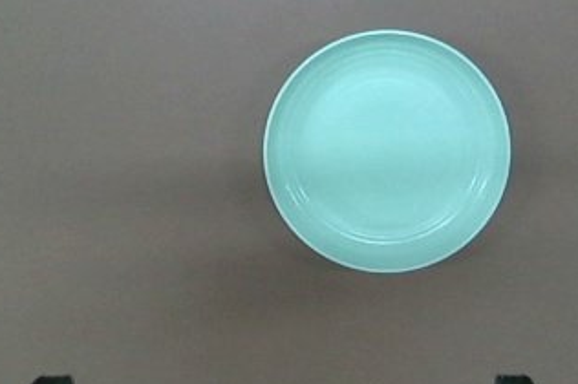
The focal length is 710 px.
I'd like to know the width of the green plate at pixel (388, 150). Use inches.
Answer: 7.7 in wide.
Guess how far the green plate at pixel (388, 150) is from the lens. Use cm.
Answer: Close to 58.7 cm.
